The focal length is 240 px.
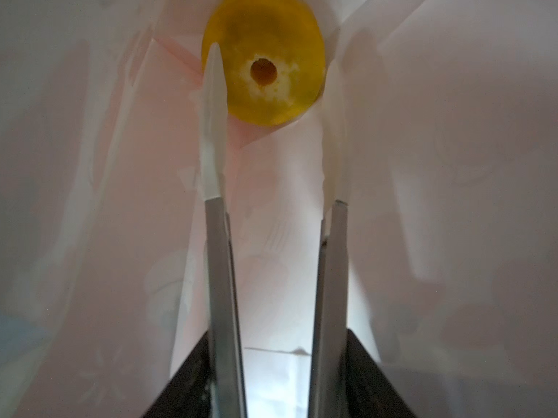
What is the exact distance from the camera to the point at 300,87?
158 millimetres

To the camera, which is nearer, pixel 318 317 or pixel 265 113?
pixel 318 317

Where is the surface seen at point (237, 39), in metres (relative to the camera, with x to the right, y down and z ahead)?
(-0.024, -0.093, 0.139)

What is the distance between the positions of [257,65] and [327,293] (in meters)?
0.134

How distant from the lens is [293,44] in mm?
142

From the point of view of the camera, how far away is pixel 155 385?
17.8 cm

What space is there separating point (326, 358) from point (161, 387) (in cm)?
15.8

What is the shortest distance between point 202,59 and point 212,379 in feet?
0.520

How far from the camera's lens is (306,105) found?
6.63 inches

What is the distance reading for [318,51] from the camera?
0.146 m

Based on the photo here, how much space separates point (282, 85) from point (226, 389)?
0.500 feet

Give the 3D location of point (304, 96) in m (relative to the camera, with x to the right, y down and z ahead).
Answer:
(0.017, -0.072, 0.163)

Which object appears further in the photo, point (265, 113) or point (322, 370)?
point (265, 113)

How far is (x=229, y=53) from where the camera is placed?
144 millimetres

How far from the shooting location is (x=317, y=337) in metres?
0.088

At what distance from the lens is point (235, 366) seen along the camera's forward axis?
0.270 ft
